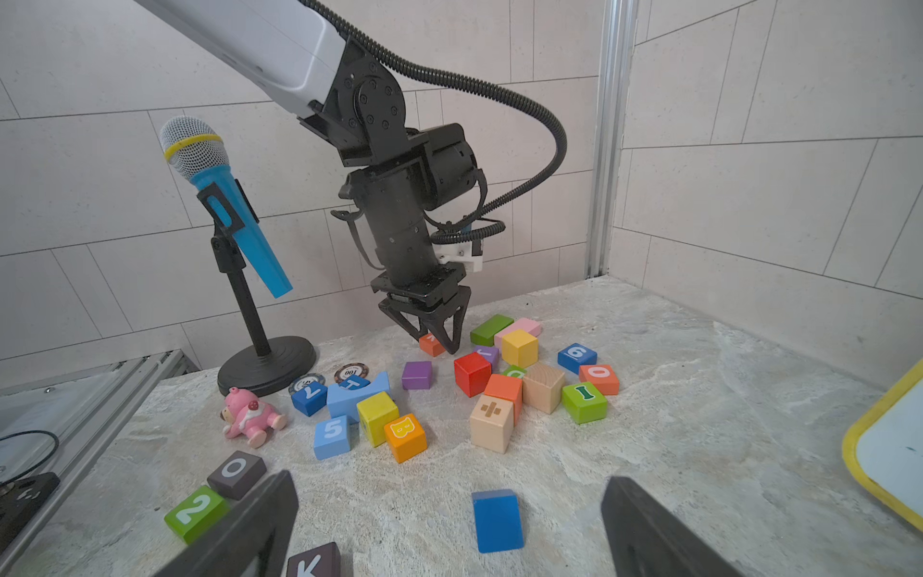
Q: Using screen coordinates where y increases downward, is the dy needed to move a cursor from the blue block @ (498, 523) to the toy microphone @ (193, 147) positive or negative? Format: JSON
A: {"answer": "negative"}
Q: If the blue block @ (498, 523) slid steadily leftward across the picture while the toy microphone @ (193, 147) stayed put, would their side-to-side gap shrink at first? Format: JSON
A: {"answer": "yes"}
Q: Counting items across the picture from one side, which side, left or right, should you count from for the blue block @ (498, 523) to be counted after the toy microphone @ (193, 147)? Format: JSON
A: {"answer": "left"}
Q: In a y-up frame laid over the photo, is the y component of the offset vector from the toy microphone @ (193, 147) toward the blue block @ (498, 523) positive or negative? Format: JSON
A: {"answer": "negative"}
